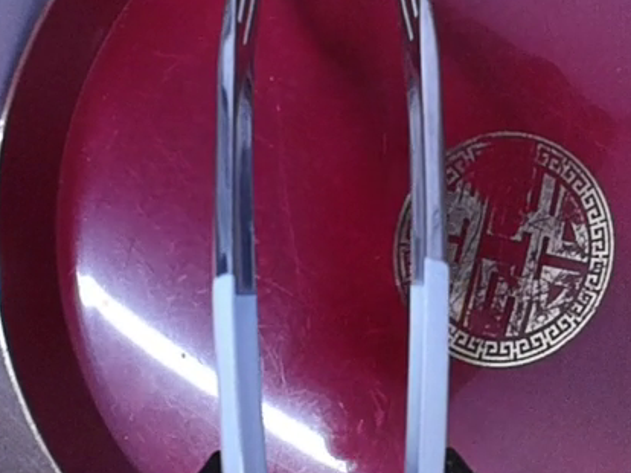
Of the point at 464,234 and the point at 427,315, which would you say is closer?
the point at 427,315

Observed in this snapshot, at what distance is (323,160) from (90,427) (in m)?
0.111

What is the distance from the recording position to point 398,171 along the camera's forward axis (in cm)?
14.4

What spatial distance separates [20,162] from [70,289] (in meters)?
0.042

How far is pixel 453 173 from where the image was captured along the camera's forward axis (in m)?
0.143

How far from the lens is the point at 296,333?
0.150 metres

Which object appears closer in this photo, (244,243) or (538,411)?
(244,243)

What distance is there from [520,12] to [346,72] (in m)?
0.057

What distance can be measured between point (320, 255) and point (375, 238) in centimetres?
1.6

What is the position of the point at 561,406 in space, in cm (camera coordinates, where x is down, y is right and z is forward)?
(5.6, 7.8, 14.8)

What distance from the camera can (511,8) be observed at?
0.138 meters

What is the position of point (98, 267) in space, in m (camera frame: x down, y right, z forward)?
(0.010, -0.067, 0.150)

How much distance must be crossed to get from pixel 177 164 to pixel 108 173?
0.022 meters

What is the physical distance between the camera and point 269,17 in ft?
0.466

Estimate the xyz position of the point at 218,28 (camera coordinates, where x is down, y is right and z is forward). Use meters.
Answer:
(-0.061, -0.029, 0.143)

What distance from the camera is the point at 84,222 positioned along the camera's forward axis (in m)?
0.149

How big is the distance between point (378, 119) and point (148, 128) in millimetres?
68

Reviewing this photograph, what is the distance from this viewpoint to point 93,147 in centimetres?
14.8

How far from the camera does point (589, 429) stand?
14.8cm

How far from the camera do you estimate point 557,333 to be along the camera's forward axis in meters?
0.146

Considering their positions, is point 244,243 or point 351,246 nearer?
point 244,243
